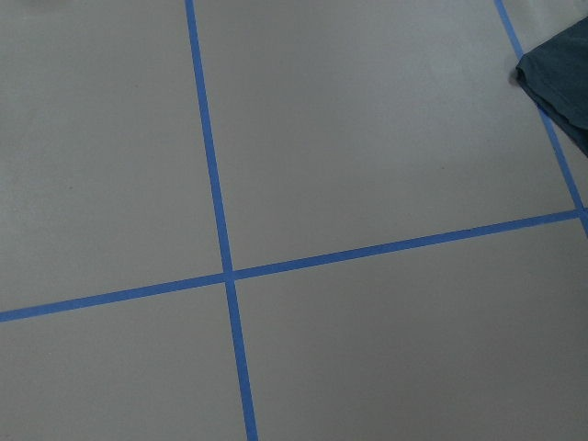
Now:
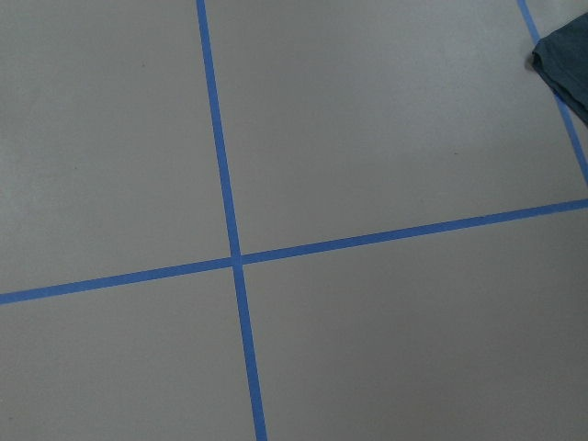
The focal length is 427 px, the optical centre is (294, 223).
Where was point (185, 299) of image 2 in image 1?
[178, 315]
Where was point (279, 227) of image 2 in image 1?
[270, 242]
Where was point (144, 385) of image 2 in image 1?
[139, 400]
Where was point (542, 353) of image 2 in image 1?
[529, 363]
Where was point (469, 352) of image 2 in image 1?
[458, 363]
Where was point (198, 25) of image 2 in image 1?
[190, 45]
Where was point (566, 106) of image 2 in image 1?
[550, 119]
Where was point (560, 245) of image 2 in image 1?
[546, 257]
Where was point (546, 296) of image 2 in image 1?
[532, 307]
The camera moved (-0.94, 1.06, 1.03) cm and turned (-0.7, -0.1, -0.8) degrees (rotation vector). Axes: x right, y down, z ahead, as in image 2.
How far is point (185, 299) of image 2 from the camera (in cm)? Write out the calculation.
Match in image 1: (178, 315)
Lens distortion: small
Corrected for the turn = (178, 315) rotated by (0.7, 0.1, 0.8) degrees = (178, 308)
Shift in y = 308 - 299 = 9 px, too small to triangulate
Estimated depth ≈ 42.7 cm
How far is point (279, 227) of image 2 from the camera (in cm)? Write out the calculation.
Match in image 1: (270, 242)
Lens distortion: small
Corrected for the turn = (270, 242) rotated by (0.7, 0.1, 0.8) degrees = (271, 236)
Shift in y = 236 - 227 = 9 px, too small to triangulate
Estimated depth ≈ 45.1 cm
